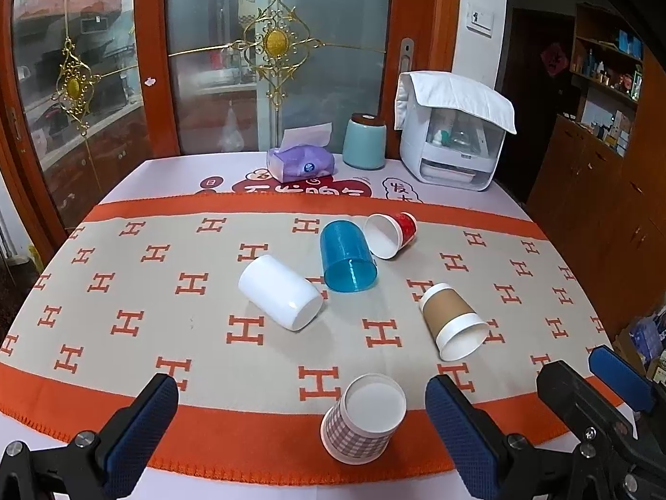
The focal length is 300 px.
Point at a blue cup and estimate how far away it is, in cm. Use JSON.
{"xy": [346, 257], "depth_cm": 37.7}
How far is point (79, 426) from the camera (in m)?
0.254
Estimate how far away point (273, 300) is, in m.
0.342
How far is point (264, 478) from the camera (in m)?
0.245
